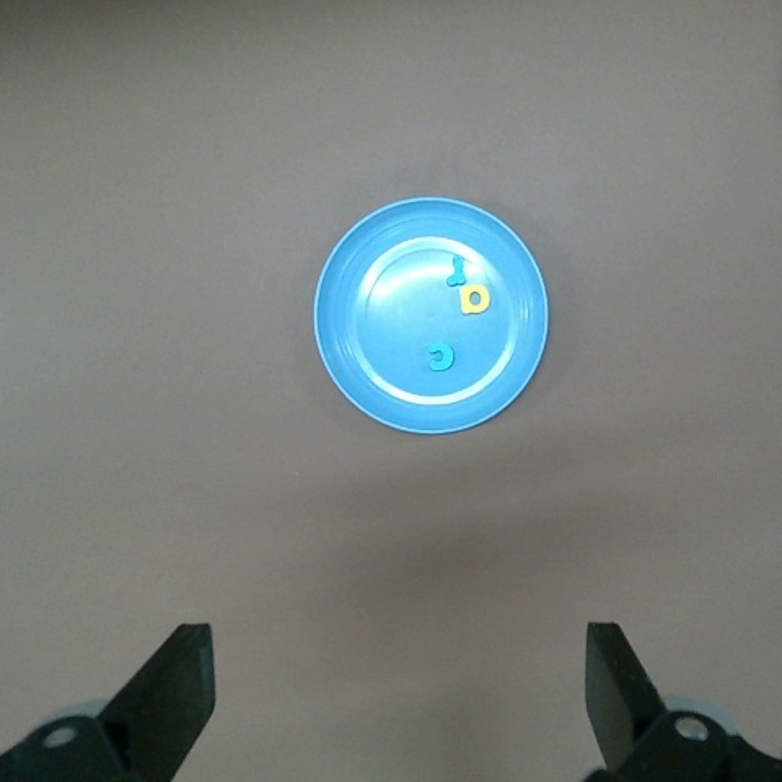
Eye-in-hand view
How far should the end effector advance along its axis to be level with the blue plate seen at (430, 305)? Give it in cm. Roughly is fine. Leave out the unit.
Answer:
40
Where is the blue plate vertically relative to where my hand is pointing, in the wrist camera image? Give it in cm. Roughly is fine.
Answer:
up by 11
